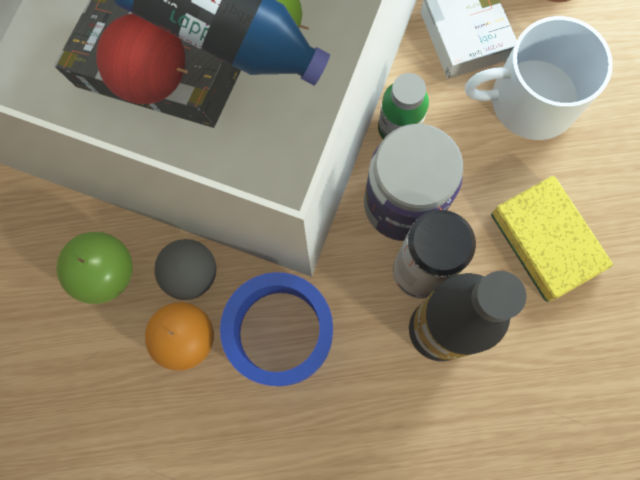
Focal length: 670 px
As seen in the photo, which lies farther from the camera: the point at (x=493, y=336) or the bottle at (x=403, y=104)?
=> The bottle at (x=403, y=104).
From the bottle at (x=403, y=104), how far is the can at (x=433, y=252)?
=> 0.153m.
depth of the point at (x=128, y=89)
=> 0.563m.
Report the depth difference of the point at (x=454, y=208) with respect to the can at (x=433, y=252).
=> 0.146m.
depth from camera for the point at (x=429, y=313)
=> 0.503m.
